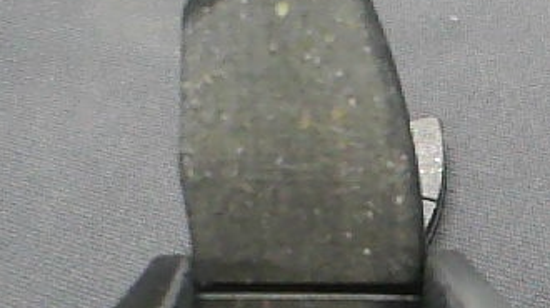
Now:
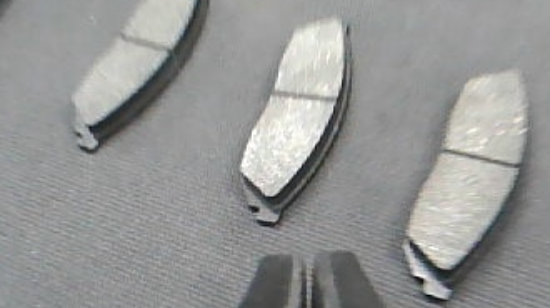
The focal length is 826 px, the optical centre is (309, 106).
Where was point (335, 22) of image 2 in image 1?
hidden
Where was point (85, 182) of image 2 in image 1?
[43, 227]
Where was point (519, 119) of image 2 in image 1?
[438, 159]
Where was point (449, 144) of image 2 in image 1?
hidden
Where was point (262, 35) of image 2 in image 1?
hidden
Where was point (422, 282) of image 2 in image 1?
hidden
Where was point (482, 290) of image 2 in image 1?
out of view
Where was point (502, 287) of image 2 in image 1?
out of view
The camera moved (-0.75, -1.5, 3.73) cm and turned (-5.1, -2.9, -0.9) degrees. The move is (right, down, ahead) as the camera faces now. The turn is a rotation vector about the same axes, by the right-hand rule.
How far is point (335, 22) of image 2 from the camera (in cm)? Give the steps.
Match in image 1: hidden, so can't triangulate
Estimated depth ≈ 40.8 cm
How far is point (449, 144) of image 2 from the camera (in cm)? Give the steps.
Match in image 1: hidden, so can't triangulate
Estimated depth ≈ 35.4 cm
